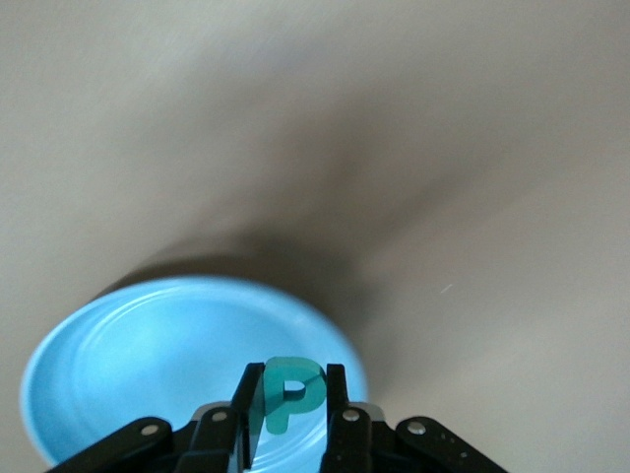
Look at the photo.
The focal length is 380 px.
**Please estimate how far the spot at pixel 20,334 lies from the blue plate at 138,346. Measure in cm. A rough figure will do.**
7 cm or so.

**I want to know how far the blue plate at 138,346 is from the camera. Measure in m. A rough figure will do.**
Approximately 0.23 m.

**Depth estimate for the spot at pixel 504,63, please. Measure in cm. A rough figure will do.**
Somewhere near 19 cm.

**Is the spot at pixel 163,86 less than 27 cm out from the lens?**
yes

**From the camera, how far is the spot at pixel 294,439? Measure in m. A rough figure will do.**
Depth: 0.27 m.

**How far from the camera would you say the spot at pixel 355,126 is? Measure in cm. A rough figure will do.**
Its depth is about 19 cm.

